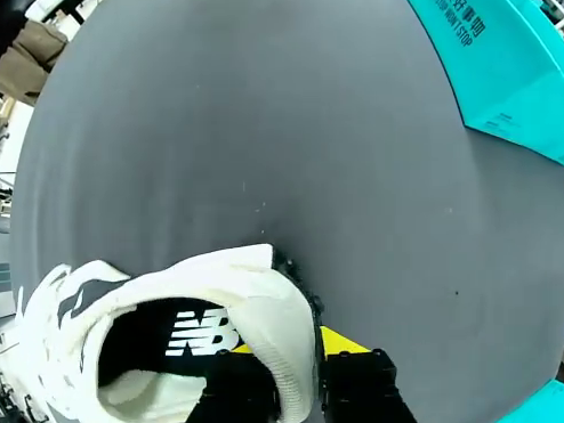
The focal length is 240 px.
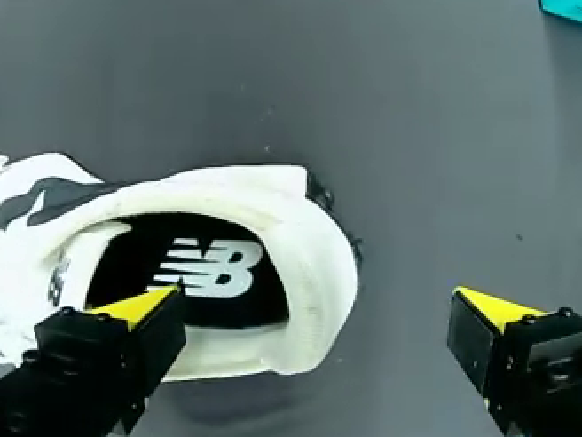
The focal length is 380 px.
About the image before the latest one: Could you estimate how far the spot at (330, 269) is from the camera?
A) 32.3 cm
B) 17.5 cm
B
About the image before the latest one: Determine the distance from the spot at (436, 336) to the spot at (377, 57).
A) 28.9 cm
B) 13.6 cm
A
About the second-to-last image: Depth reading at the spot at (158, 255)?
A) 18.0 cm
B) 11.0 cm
A
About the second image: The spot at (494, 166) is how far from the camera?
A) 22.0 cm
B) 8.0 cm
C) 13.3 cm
A
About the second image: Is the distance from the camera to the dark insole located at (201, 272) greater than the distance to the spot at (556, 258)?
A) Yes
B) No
B
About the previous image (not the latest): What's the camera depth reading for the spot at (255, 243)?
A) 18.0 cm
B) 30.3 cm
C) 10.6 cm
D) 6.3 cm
A
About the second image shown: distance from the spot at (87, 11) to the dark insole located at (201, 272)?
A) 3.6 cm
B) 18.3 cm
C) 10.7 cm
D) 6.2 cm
B
